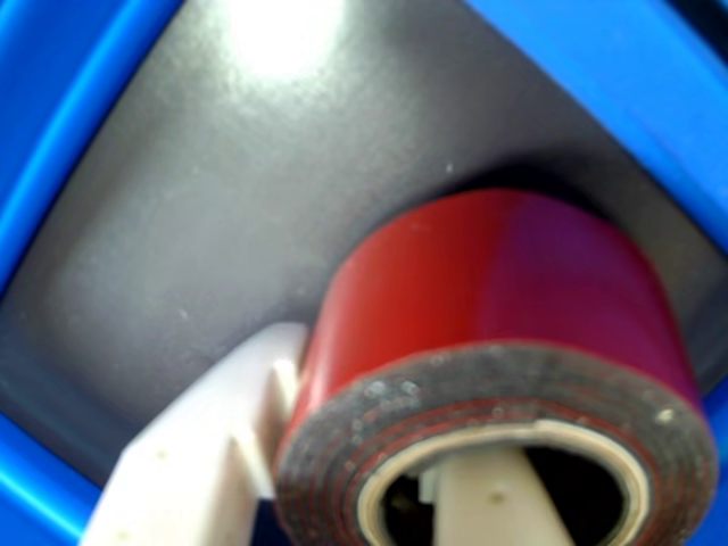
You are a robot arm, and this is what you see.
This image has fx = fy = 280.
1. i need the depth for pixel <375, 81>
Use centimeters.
approx. 10.3 cm
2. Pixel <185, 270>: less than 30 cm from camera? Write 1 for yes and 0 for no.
1
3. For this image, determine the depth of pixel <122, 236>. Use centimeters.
approx. 12.7 cm
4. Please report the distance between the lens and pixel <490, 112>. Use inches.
approx. 4.1 in
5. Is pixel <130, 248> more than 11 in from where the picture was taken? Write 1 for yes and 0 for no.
0
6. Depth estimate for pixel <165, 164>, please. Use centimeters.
approx. 11.7 cm
